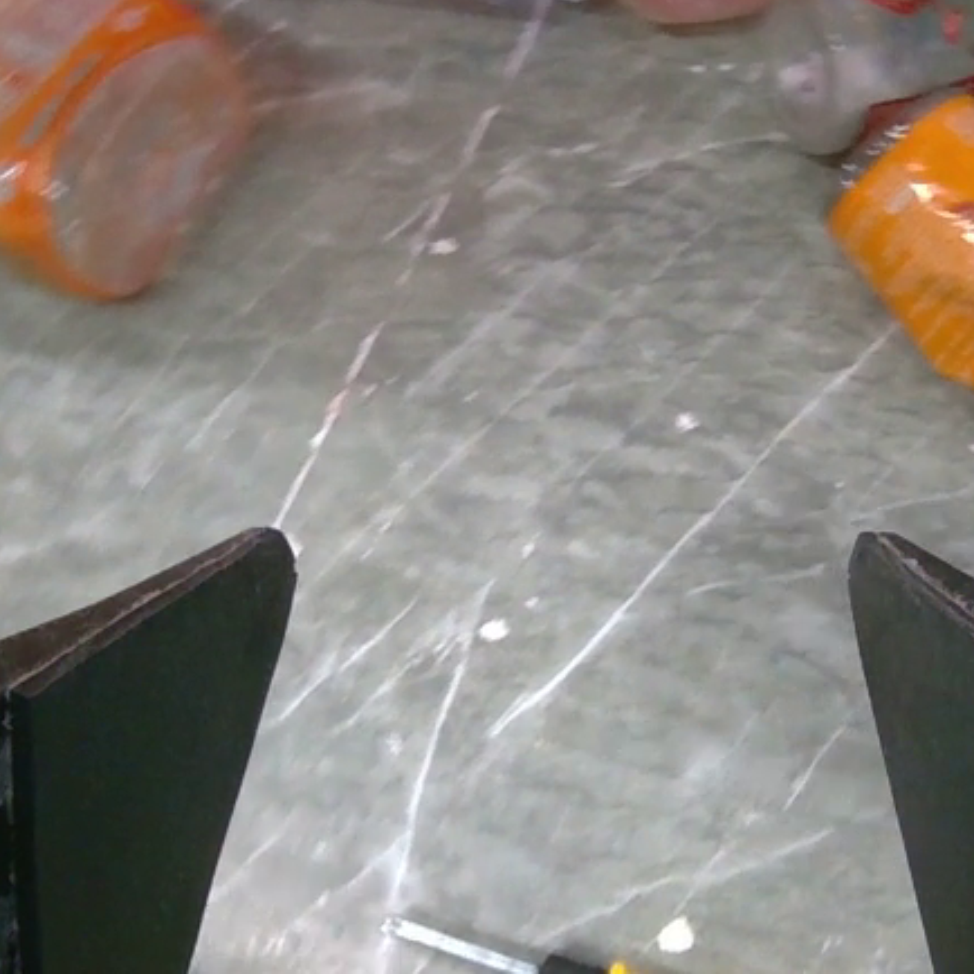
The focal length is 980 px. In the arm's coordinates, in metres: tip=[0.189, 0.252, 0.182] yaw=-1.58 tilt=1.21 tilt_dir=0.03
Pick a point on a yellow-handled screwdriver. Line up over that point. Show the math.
Yellow-handled screwdriver: pixel (402, 927)
Spot straight below the gripper: (643, 665)
Gap right in the image ~ -0.072 m
Gap up in the image ~ -0.078 m
Image right, in the arm's axes = (cos(yaw), sin(yaw)) = (cos(-1.58), sin(-1.58)) = (-0.009, -1.000)
Image up, in the arm's axes = (-sin(yaw), cos(yaw)) = (1.000, -0.009)
Move = gap right * image right + gap up * image up = -0.072 * (-0.009, -1.000) + (-0.078) * (1.000, -0.009) = (-0.077, 0.073) m
New position = tip + move = (0.189, 0.252) + (-0.077, 0.073) = (0.112, 0.325) m
Length of the move = sqrt((-0.077)**2 + 0.073**2) = 0.106 m
Lined up already (within 0.02 m)? 0.106 >= 0.02, so no
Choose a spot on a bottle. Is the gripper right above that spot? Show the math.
Bottle: pixel (12, 88)
Spot straight below the gripper: (643, 665)
Gap right in the image ~ -0.206 m
Gap up in the image ~ 0.183 m
Image right, in the arm's axes = (cos(yaw), sin(yaw)) = (cos(-1.58), sin(-1.58)) = (-0.009, -1.000)
Image up, in the arm's axes = (-sin(yaw), cos(yaw)) = (1.000, -0.009)
Move = gap right * image right + gap up * image up = -0.206 * (-0.009, -1.000) + 0.183 * (1.000, -0.009) = (0.185, 0.204) m
New position = tip + move = (0.189, 0.252) + (0.185, 0.204) = (0.374, 0.456) m
Length of the move = sqrt(0.185**2 + 0.204**2) = 0.275 m
Lined up (within 0.02 m)? 0.275 >= 0.02, so no
